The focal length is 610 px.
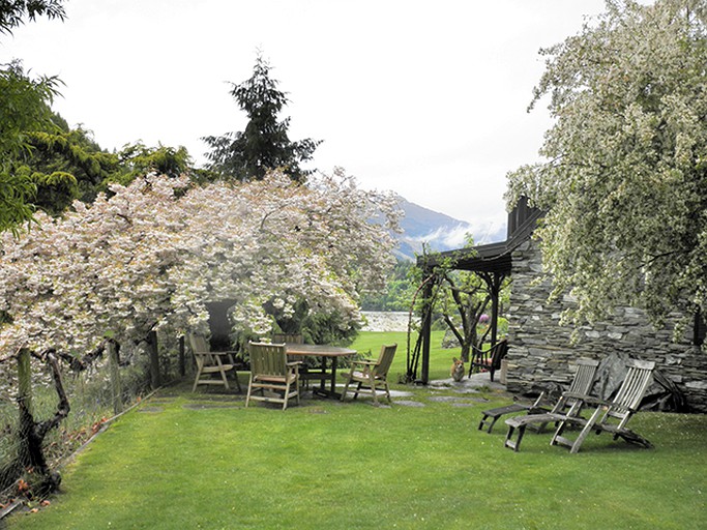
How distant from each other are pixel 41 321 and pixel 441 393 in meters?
6.60

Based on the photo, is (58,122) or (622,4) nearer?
(622,4)

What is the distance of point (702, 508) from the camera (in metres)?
4.54

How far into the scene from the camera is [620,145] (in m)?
6.15

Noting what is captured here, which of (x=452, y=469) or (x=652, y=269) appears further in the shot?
(x=652, y=269)

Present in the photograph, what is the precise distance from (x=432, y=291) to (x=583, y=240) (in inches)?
258

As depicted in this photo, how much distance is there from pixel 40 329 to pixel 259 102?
1324cm

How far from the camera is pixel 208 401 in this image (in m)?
9.05

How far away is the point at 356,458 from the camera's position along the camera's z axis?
5.85 meters

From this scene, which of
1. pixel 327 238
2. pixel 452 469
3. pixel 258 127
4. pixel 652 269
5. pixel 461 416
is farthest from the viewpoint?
pixel 258 127

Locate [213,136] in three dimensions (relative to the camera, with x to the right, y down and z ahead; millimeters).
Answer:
(-4789, -4416, 20750)

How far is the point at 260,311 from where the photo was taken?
8812mm

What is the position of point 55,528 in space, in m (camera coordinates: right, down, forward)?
(-1.95, 1.73, 3.97)

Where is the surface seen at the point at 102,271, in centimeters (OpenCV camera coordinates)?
(-366, 10, 884)

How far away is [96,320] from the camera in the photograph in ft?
29.7

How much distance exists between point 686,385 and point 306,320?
7489 millimetres

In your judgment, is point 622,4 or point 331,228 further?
point 331,228

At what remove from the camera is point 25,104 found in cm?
370

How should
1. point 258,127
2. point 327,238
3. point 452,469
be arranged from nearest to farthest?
1. point 452,469
2. point 327,238
3. point 258,127

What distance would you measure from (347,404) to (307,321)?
4690 millimetres

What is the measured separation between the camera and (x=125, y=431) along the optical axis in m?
6.85

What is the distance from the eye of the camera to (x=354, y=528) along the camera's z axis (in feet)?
13.2

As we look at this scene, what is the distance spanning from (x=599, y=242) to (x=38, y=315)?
7.56 m
